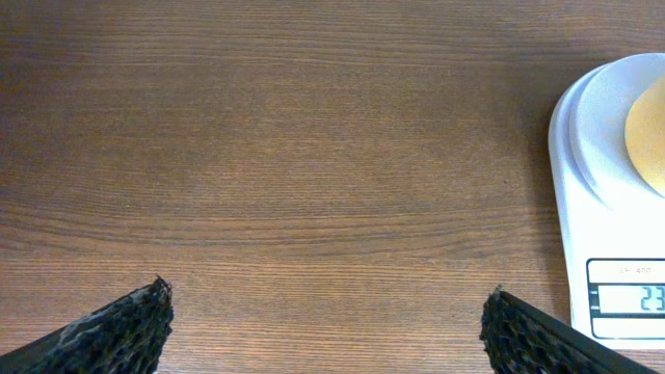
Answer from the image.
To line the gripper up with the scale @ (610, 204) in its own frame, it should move 20.1cm to the right and 4.5cm down.
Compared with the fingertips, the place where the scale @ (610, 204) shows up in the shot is higher.
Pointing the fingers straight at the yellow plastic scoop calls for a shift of 20.0cm to the right and 1.5cm up.
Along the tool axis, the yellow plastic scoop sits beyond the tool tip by 14.0cm.
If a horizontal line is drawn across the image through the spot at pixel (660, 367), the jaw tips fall above it.
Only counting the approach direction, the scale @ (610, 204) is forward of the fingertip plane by 14.2cm.
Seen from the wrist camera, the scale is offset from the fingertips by 20.1cm to the right.
